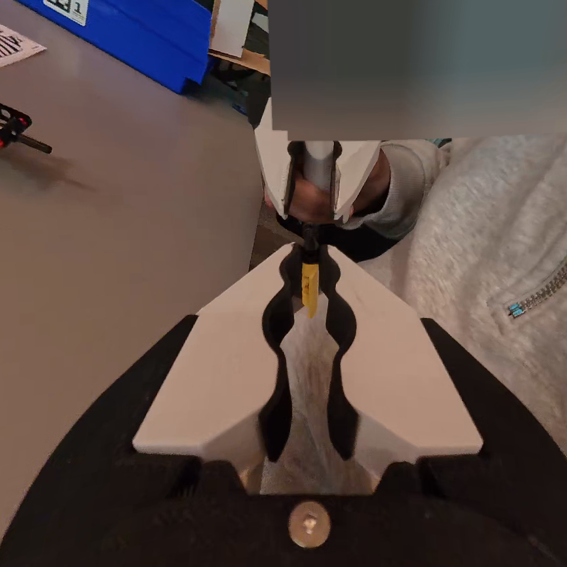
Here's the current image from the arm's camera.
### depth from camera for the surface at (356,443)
It's about 0.07 m away.

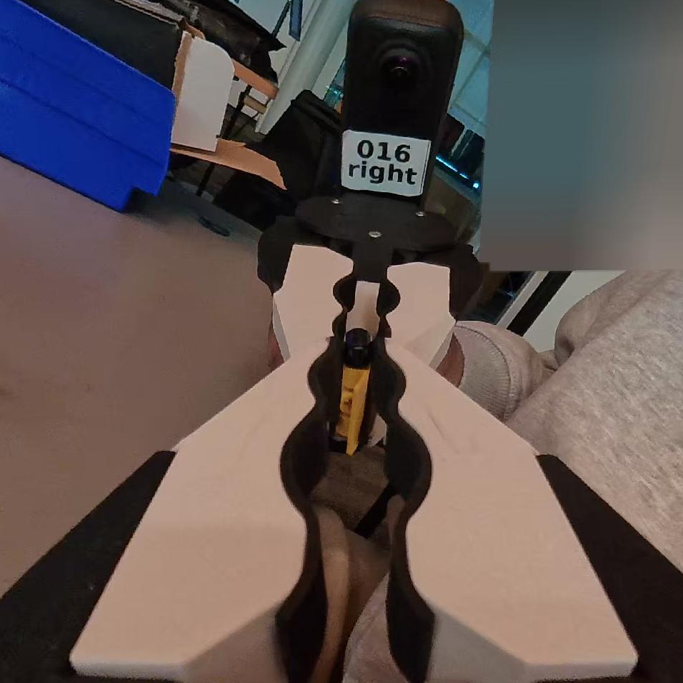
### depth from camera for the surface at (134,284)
It's about 0.39 m away.

